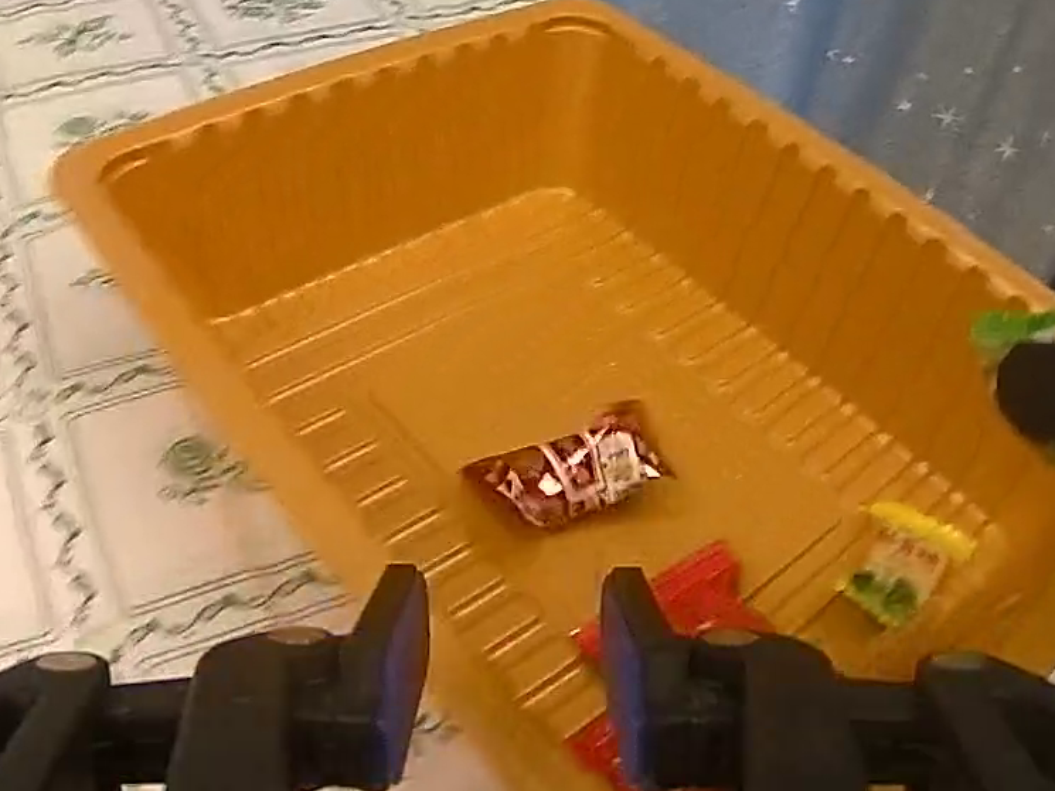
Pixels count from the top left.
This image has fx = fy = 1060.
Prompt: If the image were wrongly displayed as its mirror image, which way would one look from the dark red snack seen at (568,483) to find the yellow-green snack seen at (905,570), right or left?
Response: left

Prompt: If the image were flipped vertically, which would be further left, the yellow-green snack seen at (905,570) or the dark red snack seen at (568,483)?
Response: the dark red snack

